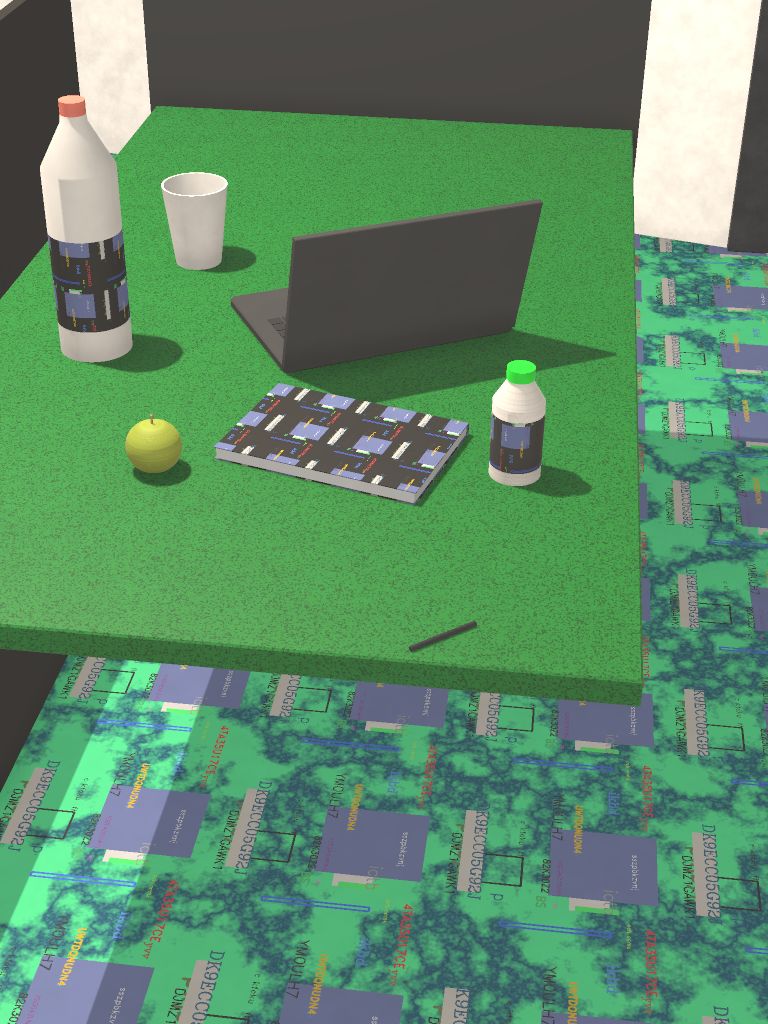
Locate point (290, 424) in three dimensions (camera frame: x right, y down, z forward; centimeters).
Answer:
(-10.5, -9.8, 170.3)

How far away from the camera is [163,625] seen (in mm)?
1415

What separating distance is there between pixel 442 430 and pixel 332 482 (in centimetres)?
15.2

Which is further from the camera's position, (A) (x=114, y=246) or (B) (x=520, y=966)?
(B) (x=520, y=966)

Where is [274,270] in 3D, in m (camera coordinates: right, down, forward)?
(-0.151, -0.332, 2.094)

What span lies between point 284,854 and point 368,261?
111.4 centimetres

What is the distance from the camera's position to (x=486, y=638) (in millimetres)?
1403

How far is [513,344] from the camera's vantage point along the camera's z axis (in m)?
1.910

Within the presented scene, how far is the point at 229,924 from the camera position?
2.345 meters

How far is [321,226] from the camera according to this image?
2.227 metres

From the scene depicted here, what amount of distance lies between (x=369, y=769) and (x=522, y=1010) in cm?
55.8

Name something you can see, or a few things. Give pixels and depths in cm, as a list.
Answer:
- laptop (396, 287): 180.4 cm

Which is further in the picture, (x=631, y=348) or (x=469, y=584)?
(x=631, y=348)

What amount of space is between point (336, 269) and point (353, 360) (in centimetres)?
15.2

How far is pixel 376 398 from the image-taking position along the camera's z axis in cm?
178.8

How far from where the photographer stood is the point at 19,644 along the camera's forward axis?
56.03 inches

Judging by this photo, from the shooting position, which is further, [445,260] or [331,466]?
[445,260]

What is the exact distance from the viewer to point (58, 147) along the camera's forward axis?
1.734 metres
